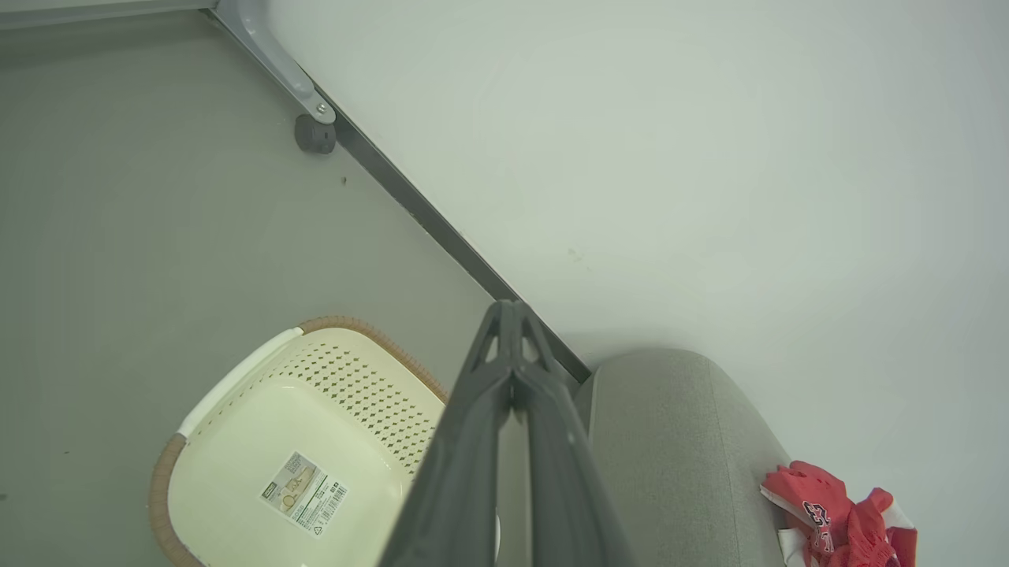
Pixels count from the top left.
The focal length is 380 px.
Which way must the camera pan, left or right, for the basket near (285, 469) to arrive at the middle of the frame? left
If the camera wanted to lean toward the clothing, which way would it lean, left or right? right
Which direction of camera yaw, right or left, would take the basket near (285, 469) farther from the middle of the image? right
